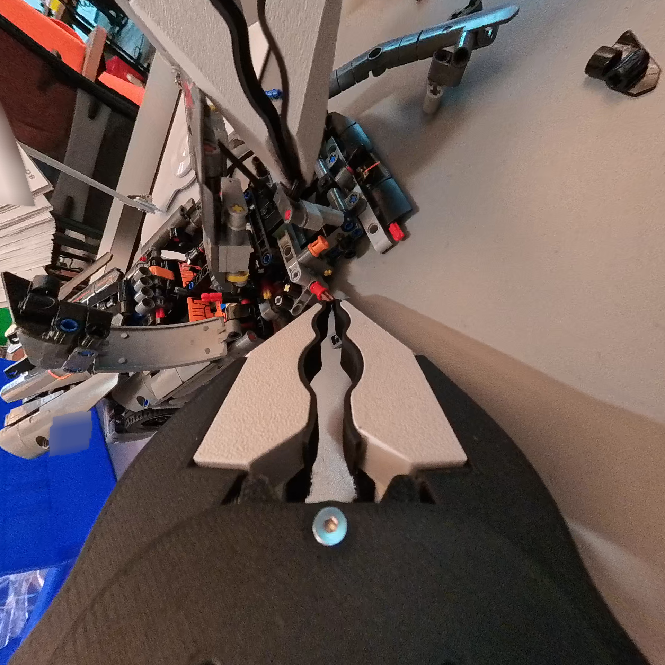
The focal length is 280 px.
Give me the direct distance from the long dark grey beam assembly at column 414, row 43 to the surface at column 61, row 269. Give it in cm. Leave out the unit. 183.3
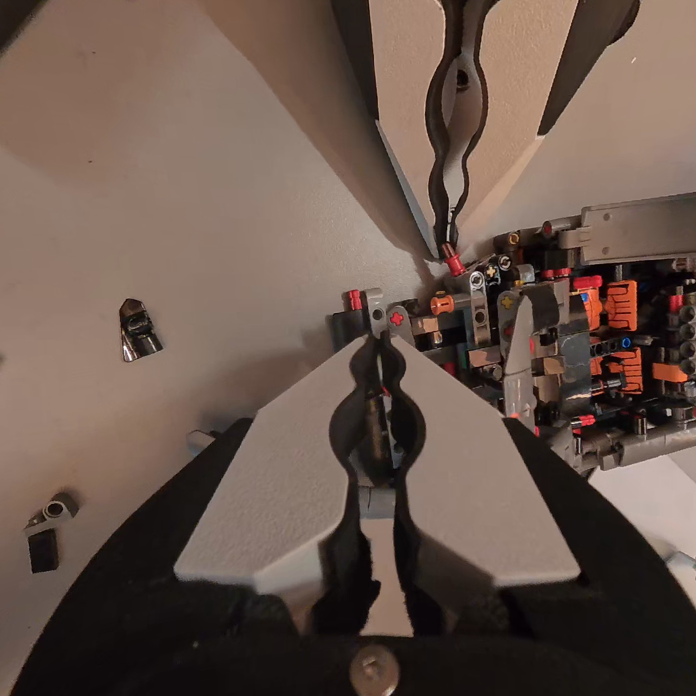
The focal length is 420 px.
Give me the direct distance from the surface at column 193, row 311 to the surface at column 138, row 555. Give it in cm. Leave out the unit. 12.6
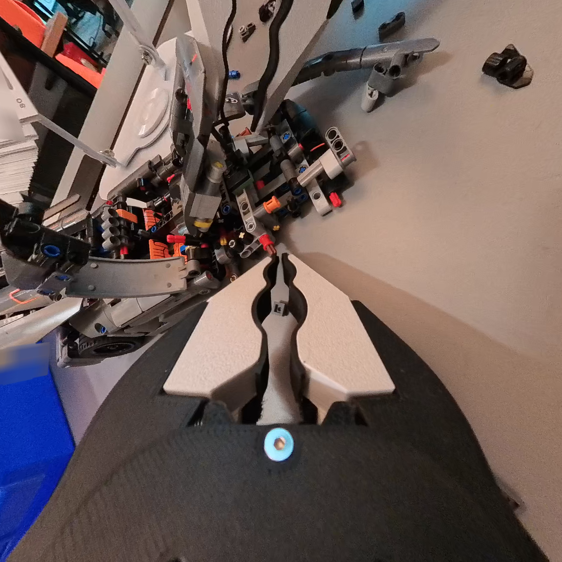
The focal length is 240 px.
Give me the direct distance from the red pin at column 267, row 241 to the surface at column 275, row 94. Give it in cm. Leave out the unit. 8.4
